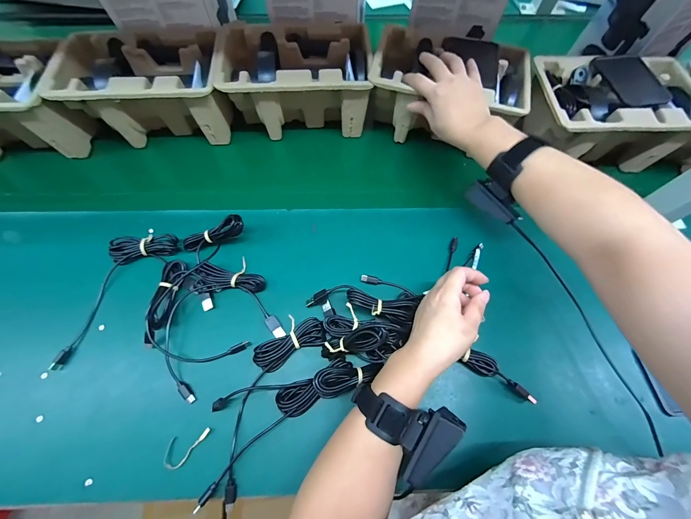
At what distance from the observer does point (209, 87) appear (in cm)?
40.6

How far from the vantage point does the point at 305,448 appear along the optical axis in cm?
35.0

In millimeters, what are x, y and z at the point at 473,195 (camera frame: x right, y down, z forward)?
(167, -83, 385)

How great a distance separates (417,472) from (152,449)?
277 mm

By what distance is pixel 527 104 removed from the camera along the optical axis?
0.405m

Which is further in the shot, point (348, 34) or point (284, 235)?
point (348, 34)

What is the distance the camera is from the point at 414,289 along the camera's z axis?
0.411m

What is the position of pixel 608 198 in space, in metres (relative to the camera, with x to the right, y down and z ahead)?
(0.238, -0.056, 0.268)

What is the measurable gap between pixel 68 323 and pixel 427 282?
47.5cm

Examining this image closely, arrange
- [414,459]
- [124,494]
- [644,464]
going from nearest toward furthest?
[644,464], [414,459], [124,494]

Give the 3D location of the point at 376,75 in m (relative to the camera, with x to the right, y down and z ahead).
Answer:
(0.044, -0.260, 0.418)

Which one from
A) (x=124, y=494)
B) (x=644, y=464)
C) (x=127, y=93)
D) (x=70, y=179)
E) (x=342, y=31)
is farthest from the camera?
(x=70, y=179)

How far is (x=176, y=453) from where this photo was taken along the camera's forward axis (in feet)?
1.032

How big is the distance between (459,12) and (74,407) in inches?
31.08

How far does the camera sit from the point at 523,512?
0.643 feet

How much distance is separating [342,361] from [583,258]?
269 millimetres

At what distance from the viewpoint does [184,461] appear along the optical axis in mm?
311

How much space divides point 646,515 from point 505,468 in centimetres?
9.0

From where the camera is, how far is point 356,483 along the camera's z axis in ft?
0.869

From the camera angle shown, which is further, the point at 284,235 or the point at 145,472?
the point at 284,235

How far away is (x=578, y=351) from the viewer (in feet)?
1.183

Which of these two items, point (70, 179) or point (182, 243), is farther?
point (70, 179)

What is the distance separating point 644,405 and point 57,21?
1275mm
